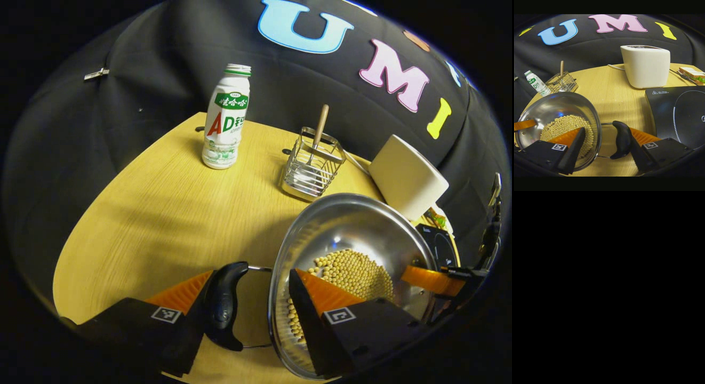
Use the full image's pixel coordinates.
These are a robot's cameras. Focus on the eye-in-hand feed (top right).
The spot at pixel (578, 129) is less than 9 in from camera, true?
Answer:
yes
Estimate the distance from the camera to the spot at pixel (541, 65). No need to be exact.
Answer:
19 in
depth check: the spot at pixel (603, 144) beyond the spot at pixel (589, 77)?
Answer:
no
Tell me the distance between the spot at pixel (603, 144) and the spot at pixel (650, 99). No need to be exact.
Answer:
6 in
Give me the depth of the spot at pixel (584, 94). No need to be exact.
Answer:
12 in
Need the farther of the spot at pixel (650, 99) and the spot at pixel (600, 99) from the camera.
Answer:
the spot at pixel (600, 99)
